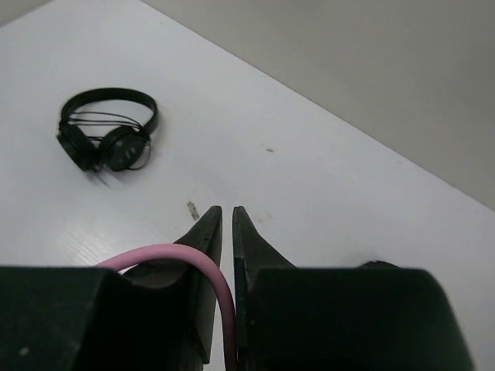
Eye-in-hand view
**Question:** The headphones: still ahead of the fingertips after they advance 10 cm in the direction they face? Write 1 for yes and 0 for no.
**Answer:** 1

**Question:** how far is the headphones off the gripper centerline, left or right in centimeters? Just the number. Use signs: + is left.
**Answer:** 16.6

